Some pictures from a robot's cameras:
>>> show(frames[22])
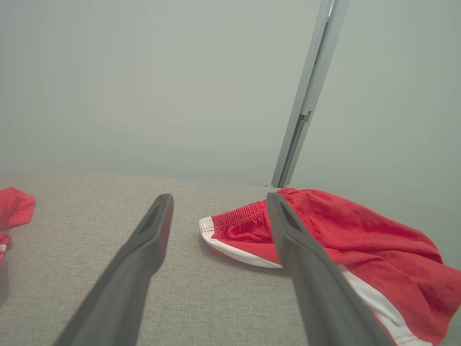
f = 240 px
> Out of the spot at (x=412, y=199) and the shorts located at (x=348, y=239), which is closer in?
The shorts located at (x=348, y=239).
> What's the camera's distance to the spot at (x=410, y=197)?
The depth is 90.5 cm.
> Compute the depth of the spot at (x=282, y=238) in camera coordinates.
The spot at (x=282, y=238) sits about 8.1 cm away.
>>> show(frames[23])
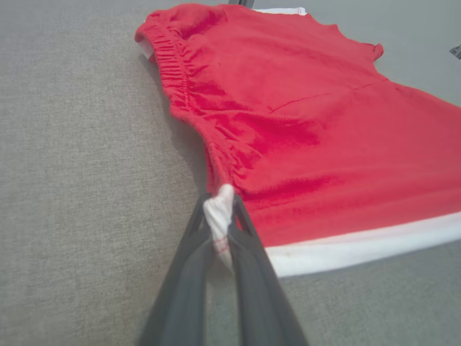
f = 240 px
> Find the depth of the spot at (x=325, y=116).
The spot at (x=325, y=116) sits about 19.1 cm away.
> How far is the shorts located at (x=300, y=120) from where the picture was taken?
Its depth is about 17.4 cm.
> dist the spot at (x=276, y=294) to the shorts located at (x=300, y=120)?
~13.8 cm
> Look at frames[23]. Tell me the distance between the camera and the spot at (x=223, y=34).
I'd say 21.4 cm.
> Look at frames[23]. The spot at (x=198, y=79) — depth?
Around 16.5 cm.
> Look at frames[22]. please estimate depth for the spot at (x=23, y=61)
The camera is 53.7 cm from the spot at (x=23, y=61).
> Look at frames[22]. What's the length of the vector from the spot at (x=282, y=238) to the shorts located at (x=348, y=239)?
My estimate is 24.1 cm.
